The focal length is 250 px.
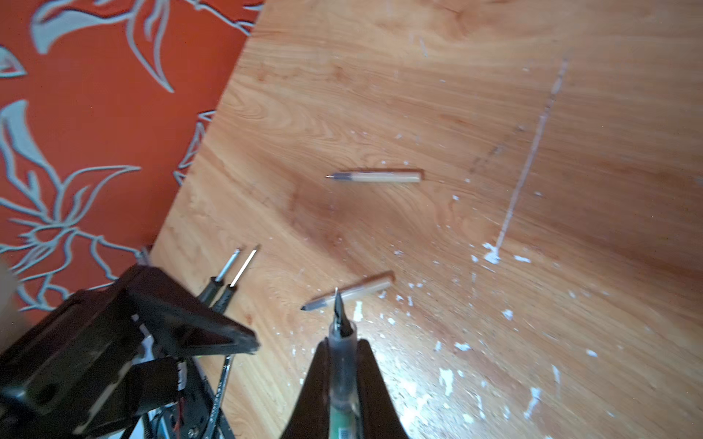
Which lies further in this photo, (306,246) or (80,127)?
(80,127)

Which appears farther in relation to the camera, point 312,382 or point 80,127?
point 80,127

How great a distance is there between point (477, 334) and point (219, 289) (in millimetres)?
353

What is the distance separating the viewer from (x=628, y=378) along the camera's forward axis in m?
0.160

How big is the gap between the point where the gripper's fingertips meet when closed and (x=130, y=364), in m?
0.159

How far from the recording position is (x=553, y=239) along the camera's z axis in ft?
0.635

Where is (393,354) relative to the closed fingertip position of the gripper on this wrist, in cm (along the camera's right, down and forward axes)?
(4.9, 7.8, 14.4)

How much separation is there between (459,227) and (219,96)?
0.576m

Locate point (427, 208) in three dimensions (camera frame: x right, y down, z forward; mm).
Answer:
(85, -4, 250)

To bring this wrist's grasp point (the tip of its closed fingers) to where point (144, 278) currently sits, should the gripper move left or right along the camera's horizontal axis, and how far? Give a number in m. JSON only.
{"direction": "left", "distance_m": 0.125}

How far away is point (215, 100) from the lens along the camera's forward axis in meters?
0.559

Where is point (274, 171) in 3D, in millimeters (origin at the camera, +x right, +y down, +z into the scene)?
(-108, -60, 385)

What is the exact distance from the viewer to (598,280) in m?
0.176

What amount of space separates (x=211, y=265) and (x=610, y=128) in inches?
20.18

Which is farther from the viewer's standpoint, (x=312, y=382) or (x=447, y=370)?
(x=447, y=370)

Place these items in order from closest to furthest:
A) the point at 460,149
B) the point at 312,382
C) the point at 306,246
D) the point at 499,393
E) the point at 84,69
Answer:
the point at 312,382 < the point at 499,393 < the point at 460,149 < the point at 306,246 < the point at 84,69

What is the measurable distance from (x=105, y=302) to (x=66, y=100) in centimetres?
47.4

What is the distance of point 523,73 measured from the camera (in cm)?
22.9

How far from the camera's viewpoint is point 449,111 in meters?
0.259

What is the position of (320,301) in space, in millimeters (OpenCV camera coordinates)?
(-27, 96, 285)

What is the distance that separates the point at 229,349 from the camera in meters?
0.161

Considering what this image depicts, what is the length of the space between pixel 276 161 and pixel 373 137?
0.167 meters

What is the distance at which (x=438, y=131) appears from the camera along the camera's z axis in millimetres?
261

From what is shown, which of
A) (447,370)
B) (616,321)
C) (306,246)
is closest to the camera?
(616,321)

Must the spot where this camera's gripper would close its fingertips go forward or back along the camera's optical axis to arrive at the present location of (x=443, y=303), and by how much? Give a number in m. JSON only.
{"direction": "forward", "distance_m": 0.131}

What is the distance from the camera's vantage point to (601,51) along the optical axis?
202 millimetres

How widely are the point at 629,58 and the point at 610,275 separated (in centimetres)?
16.0
